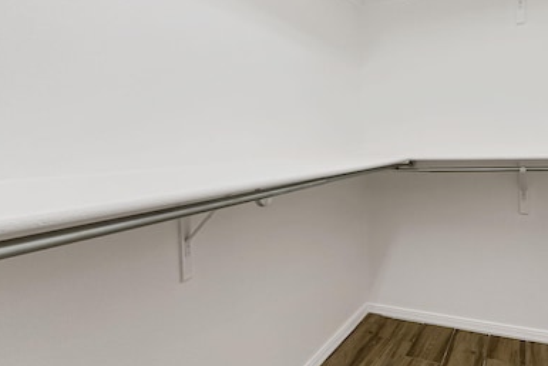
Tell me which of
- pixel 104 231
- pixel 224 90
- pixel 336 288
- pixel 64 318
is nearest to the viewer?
pixel 104 231

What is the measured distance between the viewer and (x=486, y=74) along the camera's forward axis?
1889mm

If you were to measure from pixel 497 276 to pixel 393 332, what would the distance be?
1.99 feet

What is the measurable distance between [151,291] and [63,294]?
23 centimetres

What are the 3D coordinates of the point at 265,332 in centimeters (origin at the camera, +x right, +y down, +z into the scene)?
(-2, 54, 148)

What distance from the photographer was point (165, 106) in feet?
3.47

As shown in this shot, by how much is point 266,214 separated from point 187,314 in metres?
0.45

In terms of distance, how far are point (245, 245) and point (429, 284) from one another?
4.23 ft

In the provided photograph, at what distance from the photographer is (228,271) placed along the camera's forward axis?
129 cm

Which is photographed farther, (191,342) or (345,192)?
(345,192)

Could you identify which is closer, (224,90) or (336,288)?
(224,90)

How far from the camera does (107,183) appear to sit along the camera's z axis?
785mm

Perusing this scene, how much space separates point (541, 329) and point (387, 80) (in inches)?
58.5

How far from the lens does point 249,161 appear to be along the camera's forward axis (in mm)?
1361

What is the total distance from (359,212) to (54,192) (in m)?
1.75

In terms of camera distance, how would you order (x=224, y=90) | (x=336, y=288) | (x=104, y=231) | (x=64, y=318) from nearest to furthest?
(x=104, y=231), (x=64, y=318), (x=224, y=90), (x=336, y=288)

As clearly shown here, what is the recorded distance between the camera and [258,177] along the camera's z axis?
891 millimetres

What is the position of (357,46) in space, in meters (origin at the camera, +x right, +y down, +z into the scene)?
(0.50, -0.80, 2.21)

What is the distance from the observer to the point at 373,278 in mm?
2315

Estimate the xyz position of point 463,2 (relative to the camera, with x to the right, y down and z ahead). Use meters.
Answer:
(0.99, -0.95, 1.91)

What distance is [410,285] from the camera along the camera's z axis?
7.25 feet

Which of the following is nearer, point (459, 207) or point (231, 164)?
point (231, 164)

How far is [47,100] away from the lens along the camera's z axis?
0.81m
